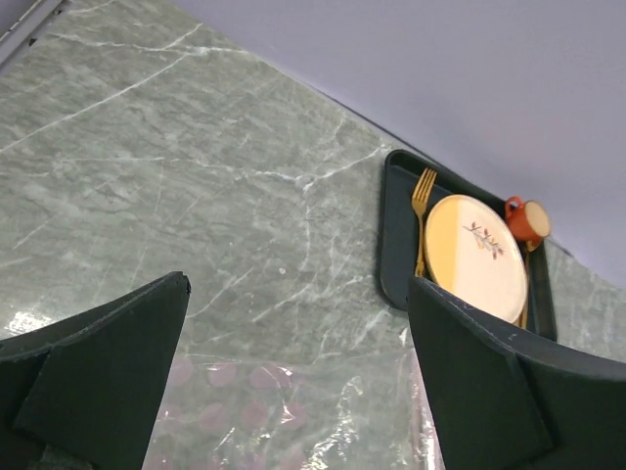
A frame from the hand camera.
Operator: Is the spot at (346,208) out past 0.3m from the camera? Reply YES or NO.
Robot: YES.
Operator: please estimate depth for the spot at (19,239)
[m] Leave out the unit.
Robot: 0.321
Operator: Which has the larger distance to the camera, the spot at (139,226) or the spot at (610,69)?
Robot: spot at (610,69)
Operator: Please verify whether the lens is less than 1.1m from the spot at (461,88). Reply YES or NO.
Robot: YES.
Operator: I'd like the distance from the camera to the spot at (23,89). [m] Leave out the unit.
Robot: 0.363
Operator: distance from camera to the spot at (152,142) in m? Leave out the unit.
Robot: 0.407
